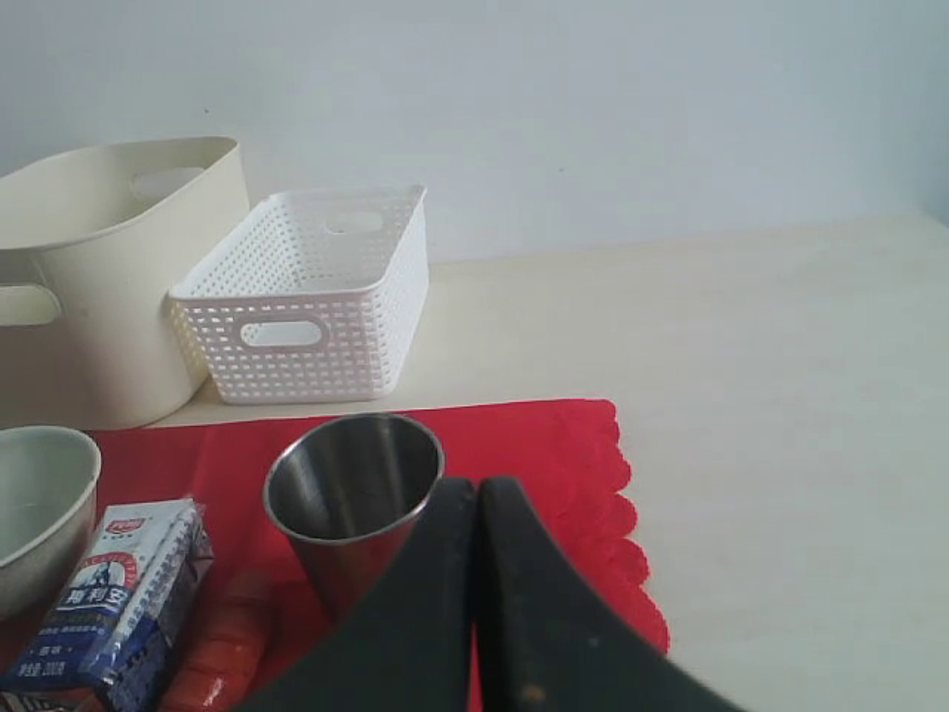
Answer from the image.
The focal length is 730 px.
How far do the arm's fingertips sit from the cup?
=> 252 millimetres.
